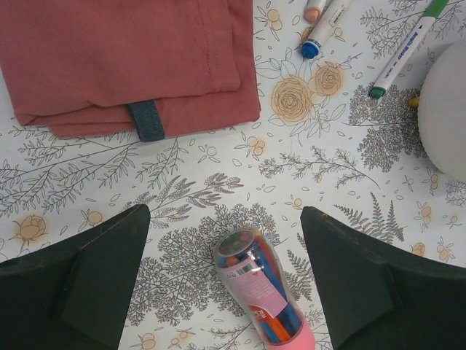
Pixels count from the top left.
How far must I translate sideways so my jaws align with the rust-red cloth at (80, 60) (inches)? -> 3.6 in to the left
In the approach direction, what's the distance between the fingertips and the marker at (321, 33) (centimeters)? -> 16.3 cm
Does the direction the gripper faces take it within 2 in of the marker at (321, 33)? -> no
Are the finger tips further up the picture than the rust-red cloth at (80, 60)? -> no
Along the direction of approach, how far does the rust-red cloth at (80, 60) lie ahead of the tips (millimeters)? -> 89 mm
